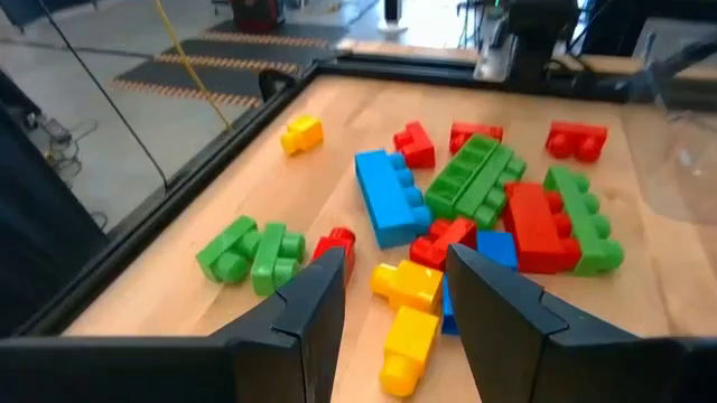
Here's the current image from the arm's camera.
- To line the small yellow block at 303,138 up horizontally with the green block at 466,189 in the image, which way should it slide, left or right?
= right
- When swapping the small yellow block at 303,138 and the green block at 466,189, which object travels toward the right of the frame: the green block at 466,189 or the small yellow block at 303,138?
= the small yellow block
